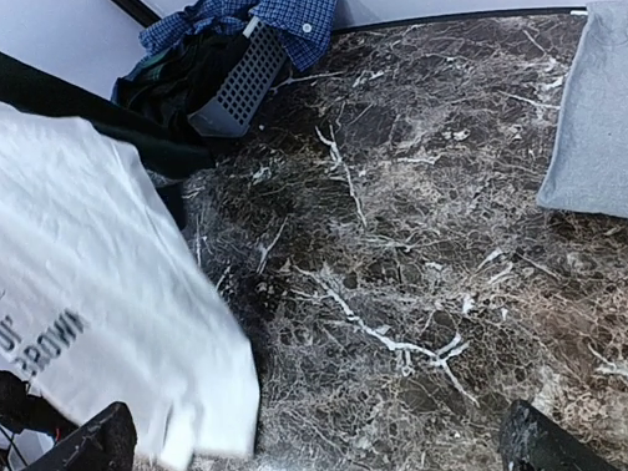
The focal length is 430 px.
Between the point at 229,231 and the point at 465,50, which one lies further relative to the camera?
the point at 229,231

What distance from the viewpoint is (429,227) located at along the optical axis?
364 mm

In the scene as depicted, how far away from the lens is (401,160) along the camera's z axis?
413mm

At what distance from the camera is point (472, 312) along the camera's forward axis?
1.016 ft

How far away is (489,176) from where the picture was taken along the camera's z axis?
347 mm

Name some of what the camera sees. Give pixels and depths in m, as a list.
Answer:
- basket (243, 84): 0.559 m

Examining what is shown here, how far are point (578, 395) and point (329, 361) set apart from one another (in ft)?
0.686

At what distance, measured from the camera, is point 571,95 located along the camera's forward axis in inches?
10.91

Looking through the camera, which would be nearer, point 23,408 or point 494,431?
point 494,431

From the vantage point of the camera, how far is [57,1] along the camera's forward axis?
65.3cm

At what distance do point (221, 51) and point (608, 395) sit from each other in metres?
0.546

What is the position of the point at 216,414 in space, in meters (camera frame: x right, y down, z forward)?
(-0.091, 0.167, 0.368)

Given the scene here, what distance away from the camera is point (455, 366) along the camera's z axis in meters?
0.300

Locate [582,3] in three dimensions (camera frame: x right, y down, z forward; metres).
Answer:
(0.298, -0.253, 0.358)

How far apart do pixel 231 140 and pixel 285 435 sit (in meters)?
0.431

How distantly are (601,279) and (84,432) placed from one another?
31.1 cm

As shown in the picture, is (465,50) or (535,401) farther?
(465,50)

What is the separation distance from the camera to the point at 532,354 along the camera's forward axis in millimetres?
268
